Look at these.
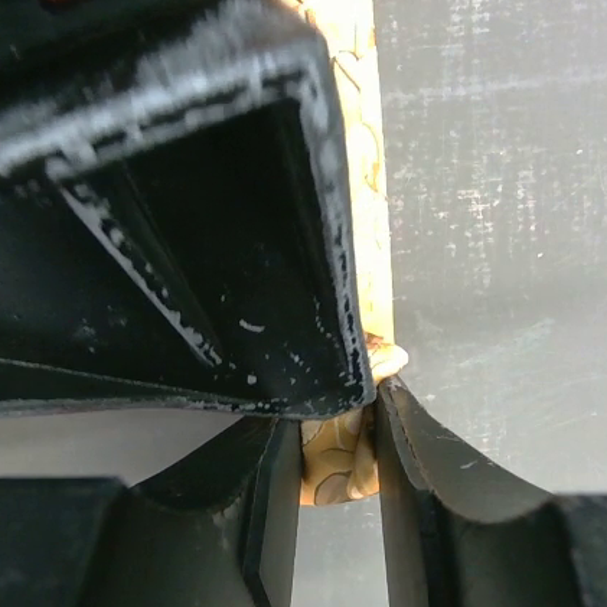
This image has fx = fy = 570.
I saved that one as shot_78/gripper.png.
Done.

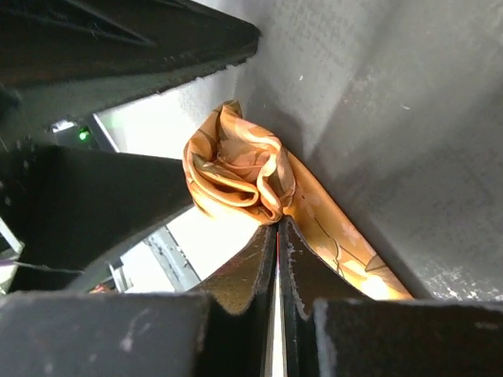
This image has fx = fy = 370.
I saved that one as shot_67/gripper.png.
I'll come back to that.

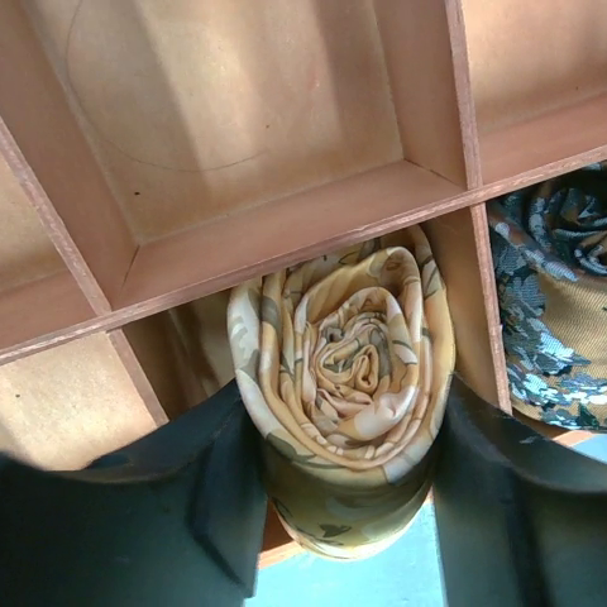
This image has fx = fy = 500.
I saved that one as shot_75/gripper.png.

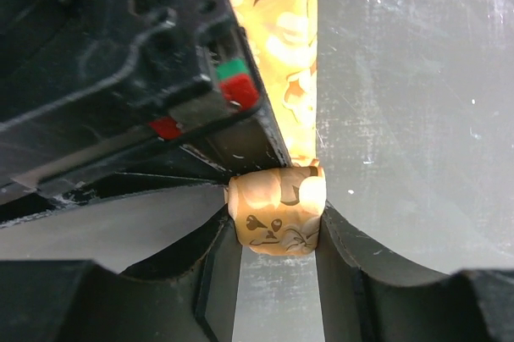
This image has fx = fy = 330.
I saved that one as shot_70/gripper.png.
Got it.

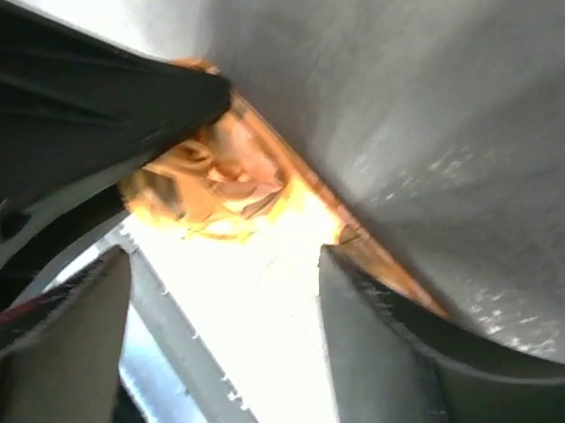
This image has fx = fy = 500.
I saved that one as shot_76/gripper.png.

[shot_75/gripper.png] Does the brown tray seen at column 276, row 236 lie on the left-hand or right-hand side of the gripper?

Left, judging by the image.

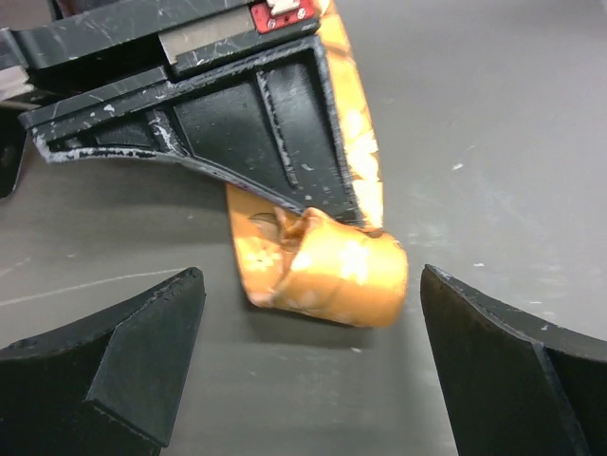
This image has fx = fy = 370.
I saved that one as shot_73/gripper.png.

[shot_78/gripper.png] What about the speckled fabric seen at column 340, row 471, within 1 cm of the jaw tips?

No

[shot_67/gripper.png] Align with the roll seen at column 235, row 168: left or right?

Left.

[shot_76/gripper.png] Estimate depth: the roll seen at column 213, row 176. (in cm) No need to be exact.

Approximately 15 cm.

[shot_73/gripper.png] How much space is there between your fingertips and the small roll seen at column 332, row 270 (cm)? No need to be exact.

2 cm in a straight line.

